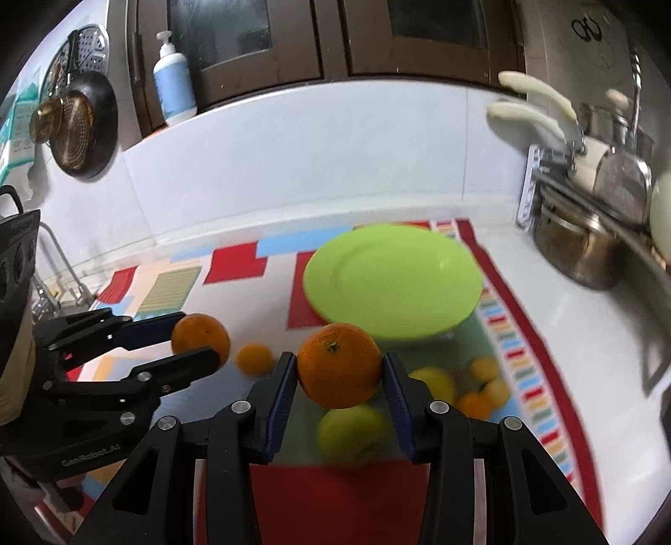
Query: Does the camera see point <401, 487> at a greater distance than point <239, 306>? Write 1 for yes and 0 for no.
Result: 0
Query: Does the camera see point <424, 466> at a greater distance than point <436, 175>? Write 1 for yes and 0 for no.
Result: 0
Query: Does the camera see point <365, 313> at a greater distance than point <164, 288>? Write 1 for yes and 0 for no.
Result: 0
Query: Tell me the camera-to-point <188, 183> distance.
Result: Point <188, 183> appears at a camera distance of 14.1 inches.
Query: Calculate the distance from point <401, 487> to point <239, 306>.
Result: The distance of point <401, 487> from point <239, 306> is about 10.9 inches.
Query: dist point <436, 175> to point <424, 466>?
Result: Between point <436, 175> and point <424, 466>, the distance is 15.8 inches.
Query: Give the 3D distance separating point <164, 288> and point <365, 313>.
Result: As the crow flies, point <164, 288> to point <365, 313> is 13.5 inches.
